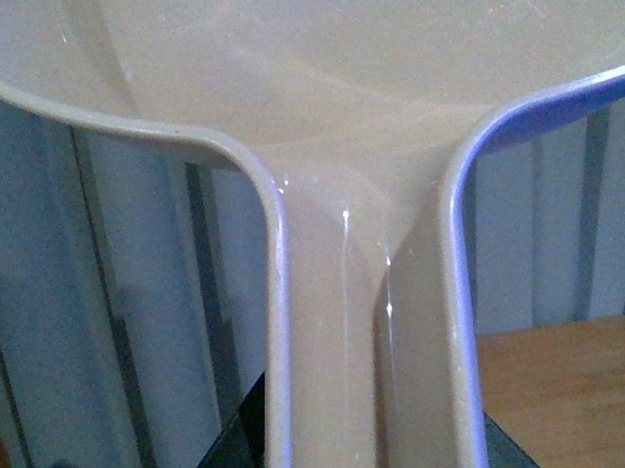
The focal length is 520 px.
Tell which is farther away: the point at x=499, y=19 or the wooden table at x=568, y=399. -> The wooden table at x=568, y=399
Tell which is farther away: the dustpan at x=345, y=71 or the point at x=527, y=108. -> The dustpan at x=345, y=71
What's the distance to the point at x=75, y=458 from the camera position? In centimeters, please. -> 72.1cm
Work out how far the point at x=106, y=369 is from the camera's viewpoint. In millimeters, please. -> 701mm
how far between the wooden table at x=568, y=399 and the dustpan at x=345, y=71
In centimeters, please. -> 61.8cm
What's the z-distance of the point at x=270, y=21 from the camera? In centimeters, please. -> 17.1cm
